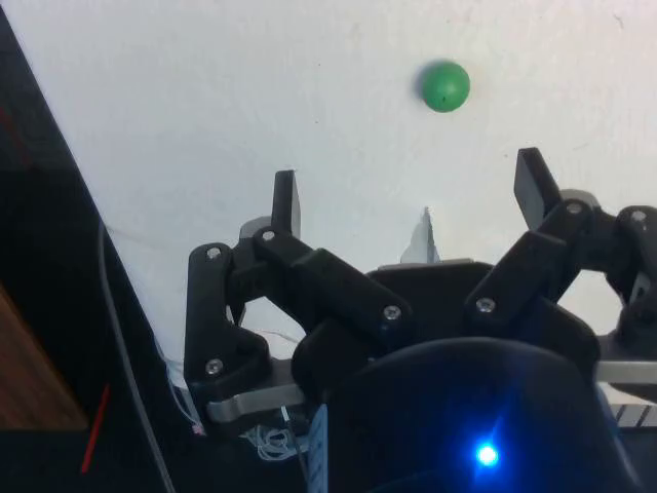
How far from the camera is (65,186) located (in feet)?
5.34

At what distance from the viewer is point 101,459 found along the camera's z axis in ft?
3.71

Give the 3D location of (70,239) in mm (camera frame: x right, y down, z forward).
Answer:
(-612, -42, 1478)

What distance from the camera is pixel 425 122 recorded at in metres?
0.62

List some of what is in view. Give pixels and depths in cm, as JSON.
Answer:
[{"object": "green ball", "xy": [443, 86], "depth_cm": 54.9}]

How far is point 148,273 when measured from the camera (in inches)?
31.02

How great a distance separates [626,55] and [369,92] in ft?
0.76

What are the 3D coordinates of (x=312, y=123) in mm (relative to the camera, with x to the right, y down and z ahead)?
(-18, -133, 622)

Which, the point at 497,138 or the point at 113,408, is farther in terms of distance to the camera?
the point at 113,408

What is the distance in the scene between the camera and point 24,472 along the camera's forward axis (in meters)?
1.11

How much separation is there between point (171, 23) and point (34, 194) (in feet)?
4.05

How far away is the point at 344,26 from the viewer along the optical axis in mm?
549

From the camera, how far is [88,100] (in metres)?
0.61

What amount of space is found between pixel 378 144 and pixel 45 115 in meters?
1.28

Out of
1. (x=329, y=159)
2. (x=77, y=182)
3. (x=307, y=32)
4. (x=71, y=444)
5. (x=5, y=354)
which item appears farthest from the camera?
(x=77, y=182)

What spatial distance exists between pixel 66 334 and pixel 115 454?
10.98 inches

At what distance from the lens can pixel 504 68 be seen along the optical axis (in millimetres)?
574

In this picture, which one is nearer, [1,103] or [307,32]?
[307,32]
